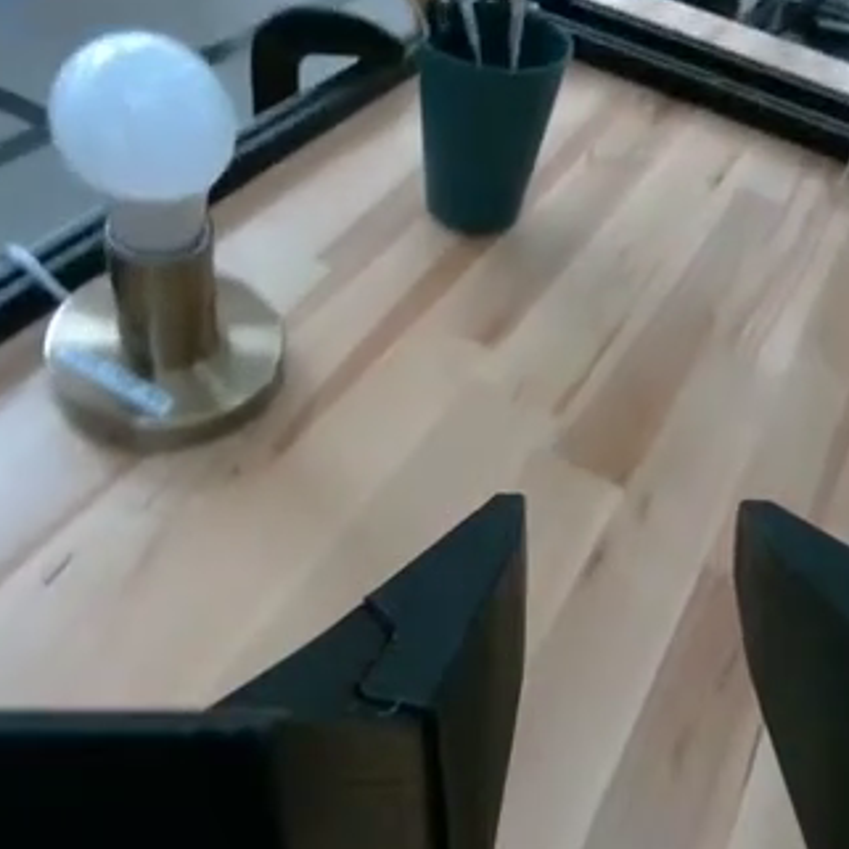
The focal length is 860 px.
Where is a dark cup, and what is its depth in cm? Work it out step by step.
Pixel: (485, 101)
Edges: (441, 224), (508, 12)
Size in pixels = sqrt((508 - 441)**2 + (224 - 12)**2) = 222 px
Physical size ~ 12.0 cm
Distance = focal length * physical size / size in pixels = 860 * 12.0 / 222 = 46.5 cm
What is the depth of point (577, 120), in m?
0.610
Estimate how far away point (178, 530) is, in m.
0.331
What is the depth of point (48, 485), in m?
0.335
